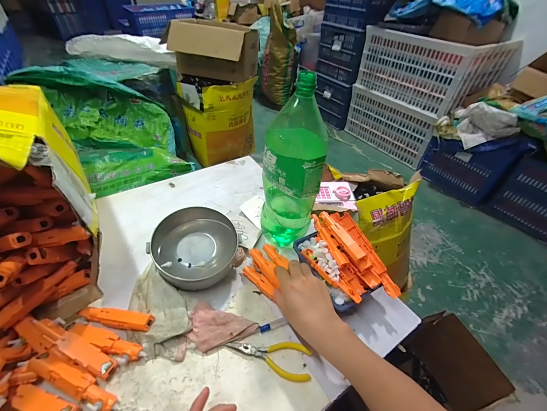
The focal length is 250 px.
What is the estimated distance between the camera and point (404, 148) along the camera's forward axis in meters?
1.849

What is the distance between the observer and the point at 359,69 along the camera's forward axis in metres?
1.885

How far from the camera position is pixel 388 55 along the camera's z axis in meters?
1.690

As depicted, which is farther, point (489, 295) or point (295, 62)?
point (295, 62)

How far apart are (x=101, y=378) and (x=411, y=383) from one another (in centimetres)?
39.8

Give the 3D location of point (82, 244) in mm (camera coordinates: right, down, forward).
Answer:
(-288, 58, 384)

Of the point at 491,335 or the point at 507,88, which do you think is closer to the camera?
the point at 491,335

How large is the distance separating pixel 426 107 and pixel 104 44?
172.9cm

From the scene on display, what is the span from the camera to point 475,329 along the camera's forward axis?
3.524 ft

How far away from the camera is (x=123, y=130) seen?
89.8 centimetres

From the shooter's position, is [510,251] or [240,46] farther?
[510,251]

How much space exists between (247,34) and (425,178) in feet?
4.728

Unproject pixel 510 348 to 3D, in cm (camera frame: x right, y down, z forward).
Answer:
(94.5, 57.0, 101.5)

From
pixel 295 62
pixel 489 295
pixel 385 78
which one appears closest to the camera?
pixel 489 295

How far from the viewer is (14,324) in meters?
0.356

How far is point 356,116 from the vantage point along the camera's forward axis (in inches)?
81.21

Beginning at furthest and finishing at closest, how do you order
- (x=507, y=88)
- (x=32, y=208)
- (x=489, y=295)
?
(x=507, y=88), (x=489, y=295), (x=32, y=208)

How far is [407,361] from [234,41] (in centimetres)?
135.2

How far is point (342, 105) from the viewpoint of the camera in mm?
2060

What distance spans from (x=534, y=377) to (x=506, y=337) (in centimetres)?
13.9

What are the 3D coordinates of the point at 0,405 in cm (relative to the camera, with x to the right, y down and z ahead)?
(-31.3, 22.9, 29.2)

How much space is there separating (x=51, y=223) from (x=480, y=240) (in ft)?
6.039

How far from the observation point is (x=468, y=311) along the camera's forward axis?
1129 mm
